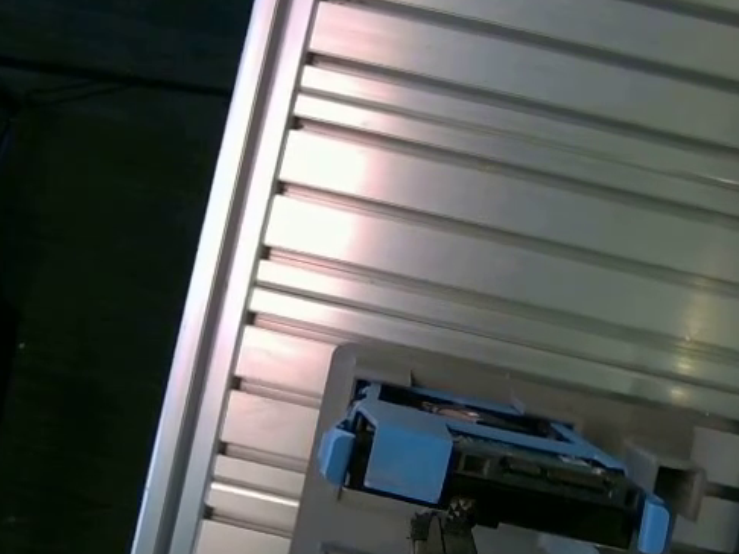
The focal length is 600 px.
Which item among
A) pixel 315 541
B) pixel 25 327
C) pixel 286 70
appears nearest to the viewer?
pixel 315 541

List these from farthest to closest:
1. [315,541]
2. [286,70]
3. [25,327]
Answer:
1. [25,327]
2. [286,70]
3. [315,541]

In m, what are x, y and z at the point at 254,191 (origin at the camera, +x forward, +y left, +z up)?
(0.364, 0.068, 0.051)

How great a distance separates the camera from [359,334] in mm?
357

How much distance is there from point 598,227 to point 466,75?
12.0 centimetres

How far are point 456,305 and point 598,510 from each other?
172 millimetres

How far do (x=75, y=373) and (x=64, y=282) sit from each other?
0.592 ft

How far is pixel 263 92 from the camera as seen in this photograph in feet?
1.208

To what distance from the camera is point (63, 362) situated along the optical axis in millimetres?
1203

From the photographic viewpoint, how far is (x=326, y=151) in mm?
364

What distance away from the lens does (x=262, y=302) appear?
36.2 centimetres

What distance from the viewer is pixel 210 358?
1.194 feet

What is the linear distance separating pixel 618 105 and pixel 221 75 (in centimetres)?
101.2

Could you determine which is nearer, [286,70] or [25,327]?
[286,70]

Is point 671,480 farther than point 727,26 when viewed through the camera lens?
No

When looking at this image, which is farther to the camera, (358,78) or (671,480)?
(358,78)

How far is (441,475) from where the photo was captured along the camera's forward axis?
0.640 feet

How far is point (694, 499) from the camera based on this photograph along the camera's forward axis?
297mm

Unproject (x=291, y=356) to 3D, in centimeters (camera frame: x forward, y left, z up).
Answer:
(35.9, 4.6, -4.8)

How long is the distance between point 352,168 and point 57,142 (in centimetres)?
107.7

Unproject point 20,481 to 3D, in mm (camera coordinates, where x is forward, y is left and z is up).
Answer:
(1195, 685, -403)

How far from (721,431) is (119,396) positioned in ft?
3.640

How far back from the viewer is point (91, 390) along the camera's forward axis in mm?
1196
